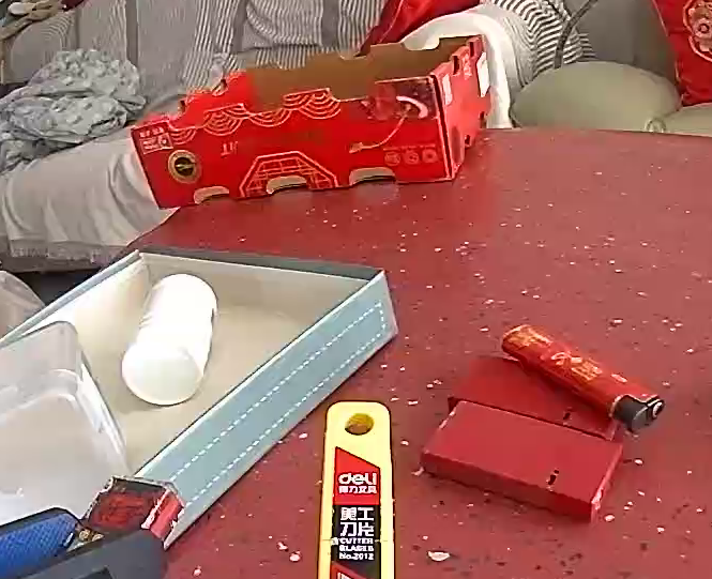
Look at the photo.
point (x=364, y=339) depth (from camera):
310 millimeters
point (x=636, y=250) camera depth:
374 millimeters
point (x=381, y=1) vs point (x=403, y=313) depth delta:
1316 millimeters
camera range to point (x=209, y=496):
243 millimeters
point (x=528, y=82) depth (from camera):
1179 millimeters
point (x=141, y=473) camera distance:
215 millimeters
